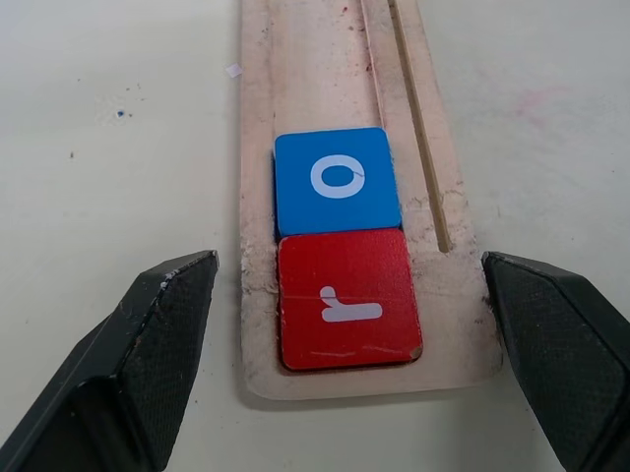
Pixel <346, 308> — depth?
0.090 m.
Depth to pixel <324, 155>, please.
0.105 m.
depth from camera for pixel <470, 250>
0.102 m.
